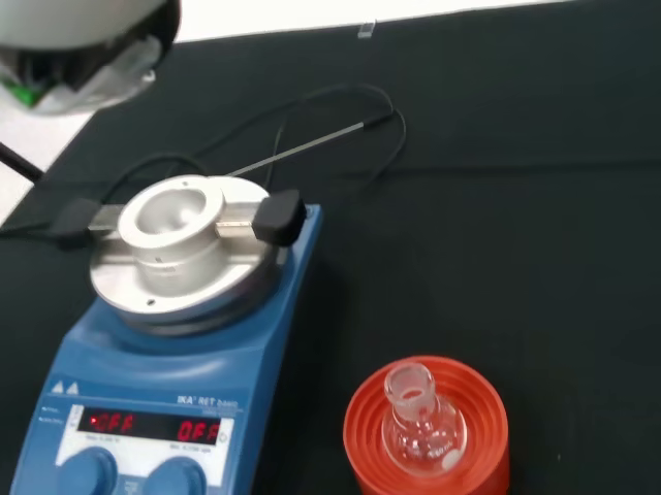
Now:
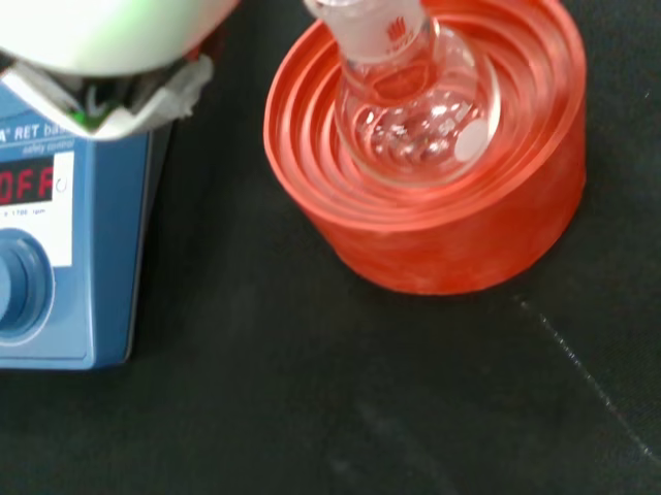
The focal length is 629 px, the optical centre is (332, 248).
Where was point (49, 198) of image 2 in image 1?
[213, 443]
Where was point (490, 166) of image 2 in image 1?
[458, 474]
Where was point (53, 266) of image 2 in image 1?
[208, 485]
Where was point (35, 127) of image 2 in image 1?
[212, 399]
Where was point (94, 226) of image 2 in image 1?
[238, 465]
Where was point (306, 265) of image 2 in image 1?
out of view
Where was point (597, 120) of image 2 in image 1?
[517, 448]
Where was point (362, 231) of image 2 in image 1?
out of view
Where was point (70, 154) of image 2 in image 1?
[232, 420]
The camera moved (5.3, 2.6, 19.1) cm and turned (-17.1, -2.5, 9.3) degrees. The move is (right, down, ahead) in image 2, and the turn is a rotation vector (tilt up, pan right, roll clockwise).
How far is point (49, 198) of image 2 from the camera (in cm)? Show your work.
In image 1: (213, 443)
Lens distortion: small
Corrected for the turn = (213, 443) rotated by (17.1, 2.5, -9.3) degrees = (263, 263)
Shift in x = 263 - 49 = 214 px
Pixels from centre = 263 - 332 = -69 px
Depth = (focal length × move right - pixels from centre × move ahead) / shift = (629 × 5.3 - (-69) × 19.1) / 214 = (3333.7 - (-1317.9)) / 214 = 4651.6 / 214 = 21.7 cm
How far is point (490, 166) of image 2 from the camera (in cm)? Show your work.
In image 1: (458, 474)
Lens distortion: small
Corrected for the turn = (458, 474) rotated by (17.1, 2.5, -9.3) degrees = (498, 255)
Shift in y = 255 - 166 = 89 px
Pixels from centre = 255 - 248 = 7 px
Depth = (focal length × move down - pixels from centre × move ahead) / shift = (629 × 2.6 - 7 × 19.1) / 89 = (1635.4 - 133.7) / 89 = 1501.7 / 89 = 16.9 cm
